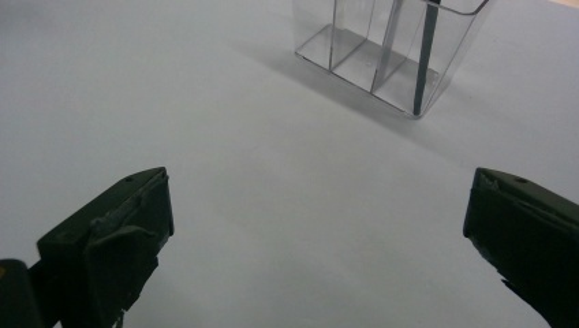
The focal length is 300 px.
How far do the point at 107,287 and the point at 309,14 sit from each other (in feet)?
0.722

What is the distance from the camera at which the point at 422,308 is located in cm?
16.1

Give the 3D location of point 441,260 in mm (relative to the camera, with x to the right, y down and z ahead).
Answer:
(90, 56, 173)

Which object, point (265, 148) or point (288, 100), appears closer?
point (265, 148)

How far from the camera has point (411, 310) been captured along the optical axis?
16.1 cm

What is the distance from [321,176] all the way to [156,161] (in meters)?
0.121

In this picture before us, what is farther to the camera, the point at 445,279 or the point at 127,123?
the point at 127,123

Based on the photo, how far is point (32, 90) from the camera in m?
0.265

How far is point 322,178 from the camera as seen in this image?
0.669ft

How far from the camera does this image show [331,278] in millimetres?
171

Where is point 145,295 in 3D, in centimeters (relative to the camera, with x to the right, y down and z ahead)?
(-8.3, 7.6, 17.1)

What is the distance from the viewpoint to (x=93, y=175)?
0.216m

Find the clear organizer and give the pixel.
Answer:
[388, 55]

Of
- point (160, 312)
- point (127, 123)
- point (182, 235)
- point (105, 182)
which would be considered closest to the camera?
point (160, 312)

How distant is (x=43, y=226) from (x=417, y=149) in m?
0.263

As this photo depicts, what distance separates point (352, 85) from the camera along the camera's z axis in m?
0.243

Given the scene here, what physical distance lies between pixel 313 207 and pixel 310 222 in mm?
10

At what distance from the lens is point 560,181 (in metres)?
0.196
